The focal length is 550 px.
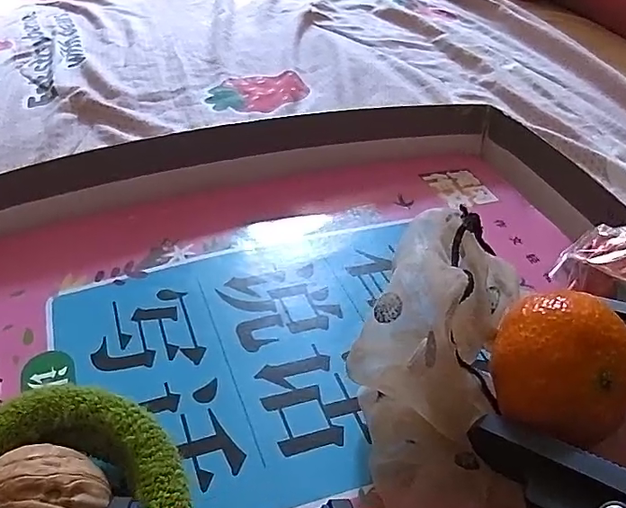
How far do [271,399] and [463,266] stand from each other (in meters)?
0.070

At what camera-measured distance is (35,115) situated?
1.053 feet

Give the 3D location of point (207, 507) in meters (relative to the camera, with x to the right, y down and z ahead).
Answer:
(-0.027, 0.067, 0.135)

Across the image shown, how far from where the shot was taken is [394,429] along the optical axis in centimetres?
13.2

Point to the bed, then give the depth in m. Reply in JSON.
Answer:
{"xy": [155, 32], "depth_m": 0.439}

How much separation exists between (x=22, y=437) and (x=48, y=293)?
0.284 feet

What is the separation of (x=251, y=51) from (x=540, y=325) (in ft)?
1.145

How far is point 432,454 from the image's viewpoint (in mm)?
130

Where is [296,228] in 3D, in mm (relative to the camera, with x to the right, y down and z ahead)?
(-7, -11, 237)

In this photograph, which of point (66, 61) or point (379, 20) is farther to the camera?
point (379, 20)

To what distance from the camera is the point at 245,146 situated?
0.260 m

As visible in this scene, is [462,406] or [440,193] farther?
[440,193]

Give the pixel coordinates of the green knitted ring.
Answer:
(155, 446)

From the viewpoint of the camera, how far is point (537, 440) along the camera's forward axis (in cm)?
11.6

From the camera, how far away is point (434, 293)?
138 millimetres

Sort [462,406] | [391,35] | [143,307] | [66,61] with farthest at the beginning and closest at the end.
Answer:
[391,35] > [66,61] > [143,307] > [462,406]

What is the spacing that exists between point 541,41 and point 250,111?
0.331 metres

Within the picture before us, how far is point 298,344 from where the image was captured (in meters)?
0.184

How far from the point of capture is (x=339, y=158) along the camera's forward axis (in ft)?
0.908
